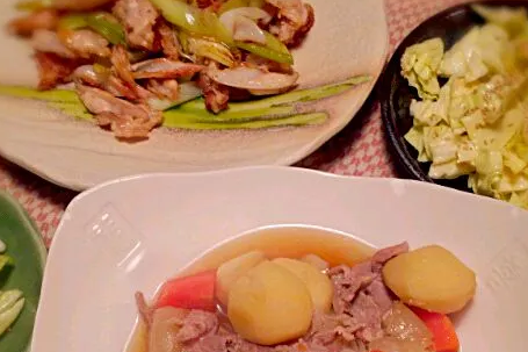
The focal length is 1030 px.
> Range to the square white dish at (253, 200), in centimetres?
47.8 centimetres
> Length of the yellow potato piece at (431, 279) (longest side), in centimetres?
4.0 centimetres
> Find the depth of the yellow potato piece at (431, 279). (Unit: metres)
0.441 metres
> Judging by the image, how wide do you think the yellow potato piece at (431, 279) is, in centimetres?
2.8 centimetres
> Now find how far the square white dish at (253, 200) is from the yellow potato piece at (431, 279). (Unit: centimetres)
9.2 centimetres
